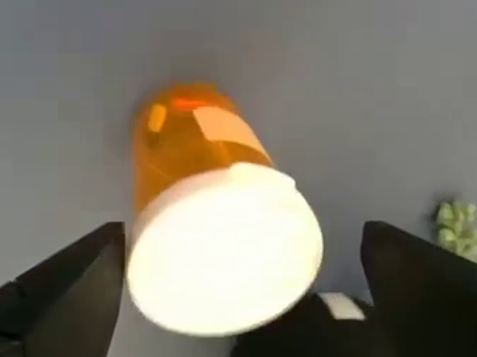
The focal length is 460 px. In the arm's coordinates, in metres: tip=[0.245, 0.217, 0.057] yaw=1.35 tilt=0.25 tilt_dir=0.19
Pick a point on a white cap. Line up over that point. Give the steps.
White cap: pixel (225, 234)
Spot straight below the gripper: (257, 248)
Error right in the image: about -0.008 m
Error up in the image: about 0.007 m
Image right, in the arm's axes = (cos(yaw), sin(yaw)) = (cos(1.35), sin(1.35)) = (0.219, 0.976)
Image up, in the arm's axes = (-sin(yaw), cos(yaw)) = (-0.976, 0.219)
Move = error right * image right + error up * image up = -0.008 * (0.219, 0.976) + 0.007 * (-0.976, 0.219) = (-0.009, -0.006) m
Target = tip + move = (0.245, 0.217) + (-0.009, -0.006) = (0.236, 0.211) m
Length of the move = sqrt((-0.009)^2 + (-0.006)^2) = 0.011 m
Lined up already (within 0.02 m)? 0.011 < 0.02, so yes
